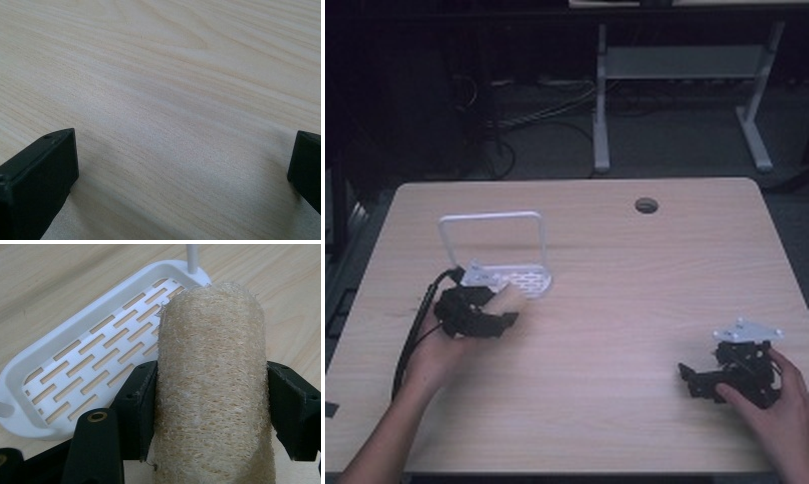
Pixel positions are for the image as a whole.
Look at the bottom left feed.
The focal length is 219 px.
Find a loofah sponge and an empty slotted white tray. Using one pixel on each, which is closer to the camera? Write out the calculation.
Loofah sponge: pixel (210, 379), depth ≈ 6.6 cm
Empty slotted white tray: pixel (54, 379), depth ≈ 15.1 cm
Compare the depths: 6.6 < 15.1
Closer: loofah sponge
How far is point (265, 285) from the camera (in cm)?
18.4
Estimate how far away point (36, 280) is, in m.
0.19
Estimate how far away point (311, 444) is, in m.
0.07
